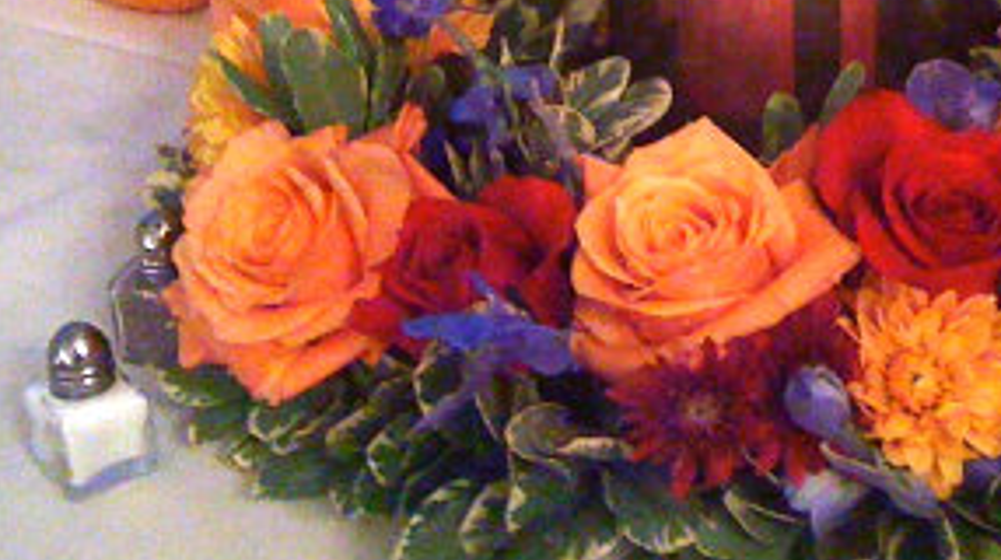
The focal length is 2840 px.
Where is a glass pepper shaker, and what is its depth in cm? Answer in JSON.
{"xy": [145, 302], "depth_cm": 100.4}
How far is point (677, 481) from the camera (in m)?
0.906
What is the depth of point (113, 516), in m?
0.972
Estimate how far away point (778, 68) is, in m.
1.037
